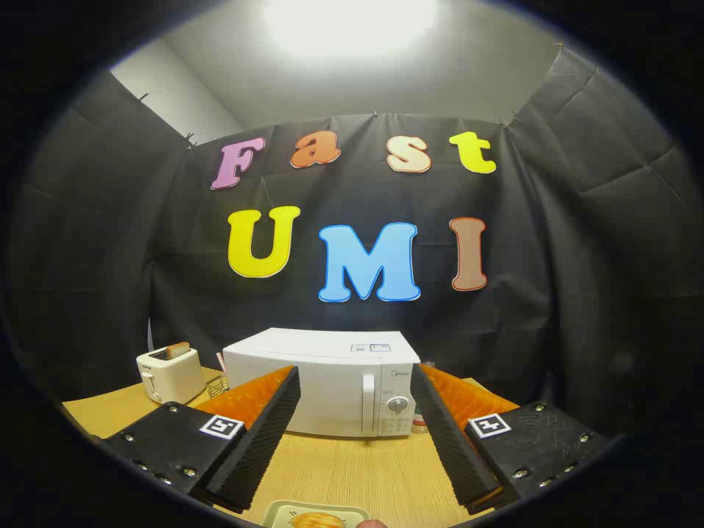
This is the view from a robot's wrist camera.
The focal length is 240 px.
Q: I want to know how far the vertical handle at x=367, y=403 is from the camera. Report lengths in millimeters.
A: approx. 362 millimeters
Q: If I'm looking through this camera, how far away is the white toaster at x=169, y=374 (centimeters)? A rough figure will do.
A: approx. 40 centimeters
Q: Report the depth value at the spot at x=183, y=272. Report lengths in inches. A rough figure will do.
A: approx. 33 inches
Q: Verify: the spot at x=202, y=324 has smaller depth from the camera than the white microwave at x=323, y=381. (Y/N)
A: N
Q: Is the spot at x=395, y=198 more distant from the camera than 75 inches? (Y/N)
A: N
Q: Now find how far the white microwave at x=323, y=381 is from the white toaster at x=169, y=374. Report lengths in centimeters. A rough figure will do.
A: approx. 41 centimeters
